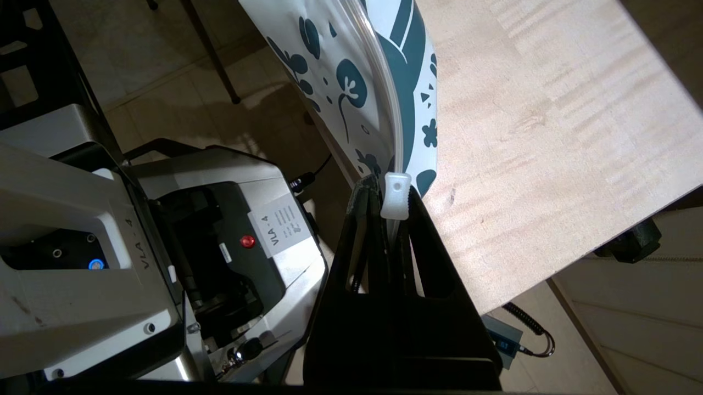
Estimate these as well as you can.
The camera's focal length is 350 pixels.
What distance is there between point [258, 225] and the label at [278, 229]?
That's roughly 42mm.

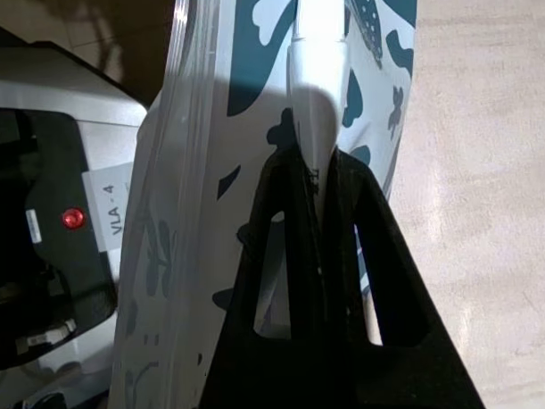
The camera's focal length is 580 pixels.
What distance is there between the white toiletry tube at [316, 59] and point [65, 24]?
That's roughly 969mm.

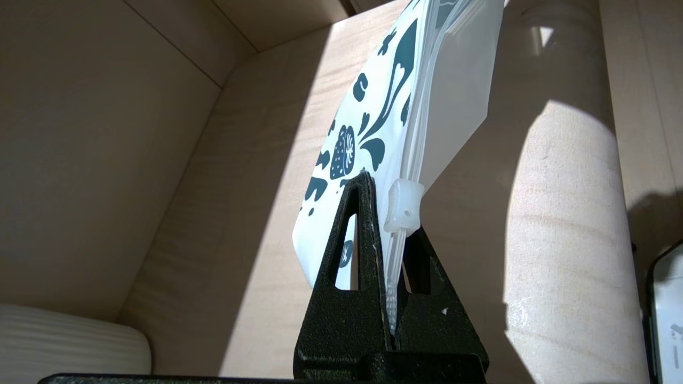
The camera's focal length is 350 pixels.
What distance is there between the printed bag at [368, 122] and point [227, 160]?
That's roughly 235mm.

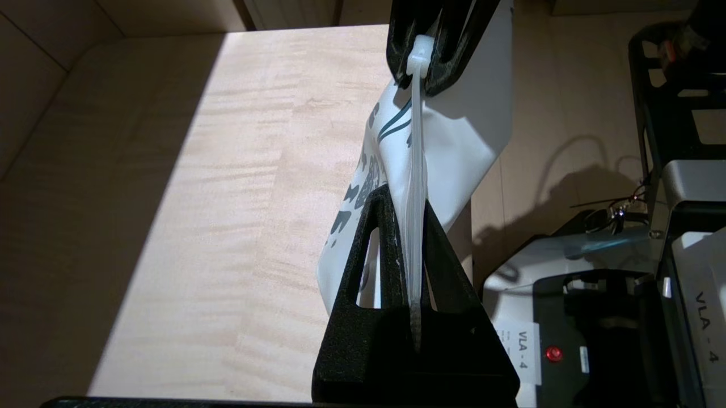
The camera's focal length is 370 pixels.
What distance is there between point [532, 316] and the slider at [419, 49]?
That's roughly 671mm.

